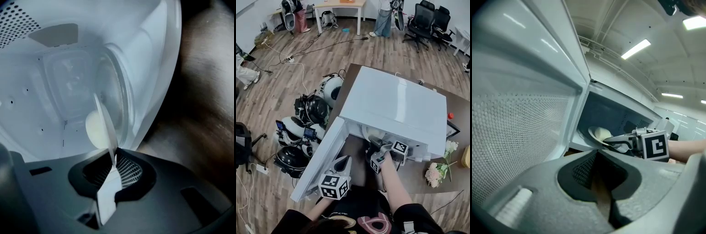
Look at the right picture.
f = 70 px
The photo places the surface at x=660, y=102 at a depth of 3.296 meters.
Relative to the camera, the surface at x=539, y=98 sits at a depth of 0.061 meters.
In this image, the depth of the surface at x=642, y=62 is roughly 2.189 meters.
From where the picture was taken, the surface at x=599, y=116 is about 0.490 meters away.
The straight-line distance between the surface at x=599, y=116 and the surface at x=642, y=62 is 3.991 meters.
The camera sees the surface at x=612, y=60 at a depth of 2.485 meters.
The depth of the surface at x=640, y=122 is 0.289 meters.
